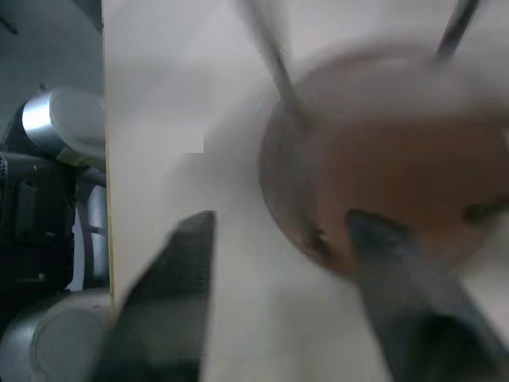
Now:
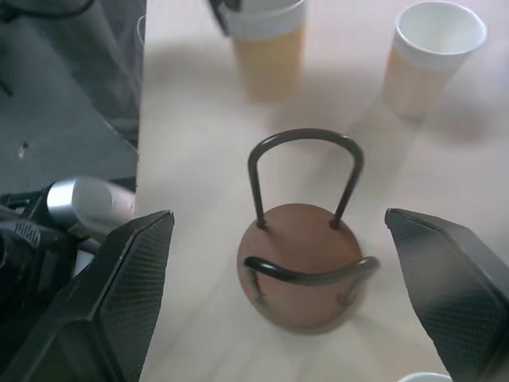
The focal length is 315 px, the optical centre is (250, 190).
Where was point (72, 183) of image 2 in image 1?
[48, 97]
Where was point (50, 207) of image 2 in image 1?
[27, 130]
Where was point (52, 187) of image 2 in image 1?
[26, 105]
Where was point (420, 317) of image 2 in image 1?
on the gripper
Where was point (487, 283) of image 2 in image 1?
on the gripper
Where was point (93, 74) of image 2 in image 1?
out of view
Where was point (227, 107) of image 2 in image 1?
out of view
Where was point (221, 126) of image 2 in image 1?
out of view
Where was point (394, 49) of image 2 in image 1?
out of view
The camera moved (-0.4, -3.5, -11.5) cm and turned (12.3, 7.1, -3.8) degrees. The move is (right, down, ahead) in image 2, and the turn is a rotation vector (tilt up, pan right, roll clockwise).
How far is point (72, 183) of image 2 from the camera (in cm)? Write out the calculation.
Match in image 1: (48, 97)
Lens distortion: small
Without the rotation = (48, 97) rotated by (-12.3, -7.1, 3.8) degrees = (4, 147)
Disparity in x = 4 - 72 = -68 px
Pixels from centre = 4 - 250 = -246 px
Depth = (focal length * move right - pixels from centre * move ahead) / disparity = (315 * (-0.4) - (-246) * (-11.5)) / (-68) = (-126 - 2829) / (-68) = -2955 / (-68) = 43.5 cm
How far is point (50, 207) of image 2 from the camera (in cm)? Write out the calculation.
Match in image 1: (27, 130)
Lens distortion: small
Without the rotation = (27, 130) rotated by (-12.3, -7.1, 3.8) degrees = (-28, 179)
Disparity in x = -28 - 50 = -78 px
Pixels from centre = -28 - 250 = -278 px
Depth = (focal length * move right - pixels from centre * move ahead) / disparity = (315 * (-0.4) - (-278) * (-11.5)) / (-78) = (-126 - 3197) / (-78) = -3323 / (-78) = 42.6 cm
